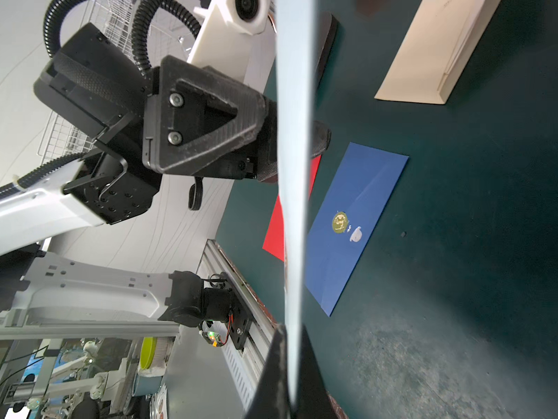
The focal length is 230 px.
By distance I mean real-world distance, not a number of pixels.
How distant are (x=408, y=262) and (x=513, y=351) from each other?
0.10m

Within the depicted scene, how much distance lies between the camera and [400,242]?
0.26m

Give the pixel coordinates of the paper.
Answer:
(292, 181)

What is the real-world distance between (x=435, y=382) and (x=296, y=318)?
21.5cm

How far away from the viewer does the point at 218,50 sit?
164 millimetres

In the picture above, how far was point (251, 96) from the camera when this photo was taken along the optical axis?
5.01 inches

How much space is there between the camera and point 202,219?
30.46 inches

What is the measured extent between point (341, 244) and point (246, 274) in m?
0.27

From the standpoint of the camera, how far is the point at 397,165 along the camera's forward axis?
0.29m

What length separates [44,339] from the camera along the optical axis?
68.8 cm

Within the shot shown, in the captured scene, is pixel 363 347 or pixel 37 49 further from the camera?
pixel 37 49

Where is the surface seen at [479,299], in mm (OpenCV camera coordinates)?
(170, 71, 194)

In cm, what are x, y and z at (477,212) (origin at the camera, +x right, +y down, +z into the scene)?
(18.3, 0.3, 21.1)

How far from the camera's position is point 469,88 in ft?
0.80

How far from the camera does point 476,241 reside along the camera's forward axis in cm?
20.6

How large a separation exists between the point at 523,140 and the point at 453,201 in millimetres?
70

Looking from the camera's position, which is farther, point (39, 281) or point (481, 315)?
point (39, 281)

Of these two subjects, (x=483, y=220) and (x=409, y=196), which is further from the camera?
(x=409, y=196)
